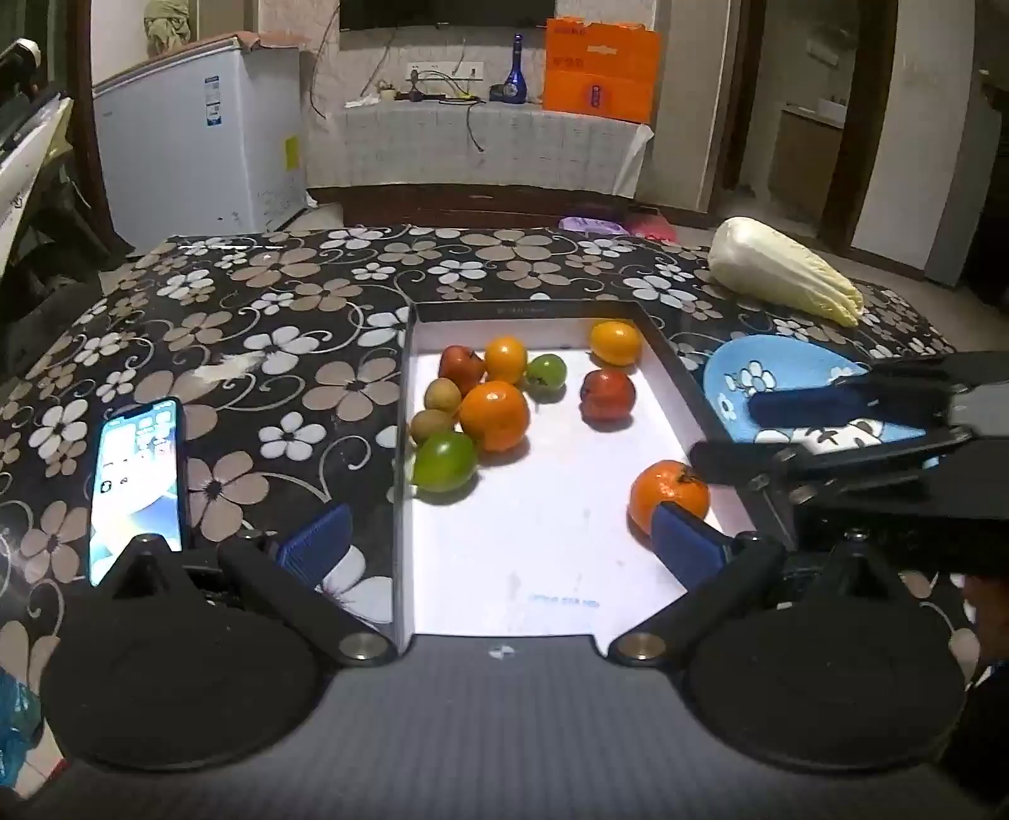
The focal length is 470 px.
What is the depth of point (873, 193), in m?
1.90
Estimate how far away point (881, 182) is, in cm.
184.6
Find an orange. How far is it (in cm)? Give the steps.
Position in the image: (492, 411)
Edge pixels: (470, 390), (520, 440)
Size in the image = √((520 - 470)² + (440 - 390)²) = 71 px
Actual size ≈ 4.0 cm
Distance from the camera = focal length × actual size / size in the image = 470 × 4.0 / 71 = 26.5 cm
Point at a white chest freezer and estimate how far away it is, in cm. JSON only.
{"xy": [197, 129], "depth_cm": 127.8}
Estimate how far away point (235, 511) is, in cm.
23.2
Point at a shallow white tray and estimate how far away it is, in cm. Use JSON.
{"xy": [537, 550], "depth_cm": 22.7}
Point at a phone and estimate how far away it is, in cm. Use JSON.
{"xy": [134, 494], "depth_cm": 21.6}
